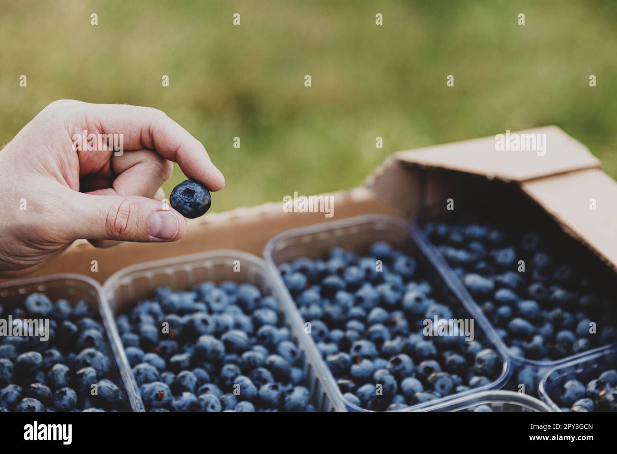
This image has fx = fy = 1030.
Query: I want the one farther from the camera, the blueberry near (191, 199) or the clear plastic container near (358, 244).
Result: clear plastic container
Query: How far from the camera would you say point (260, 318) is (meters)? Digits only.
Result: 0.518
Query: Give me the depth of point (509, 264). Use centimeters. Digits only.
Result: 54.8
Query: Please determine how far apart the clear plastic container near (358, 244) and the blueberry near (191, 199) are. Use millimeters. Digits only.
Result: 166
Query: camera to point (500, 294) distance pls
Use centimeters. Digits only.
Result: 52.7
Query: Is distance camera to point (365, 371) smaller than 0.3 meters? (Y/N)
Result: N
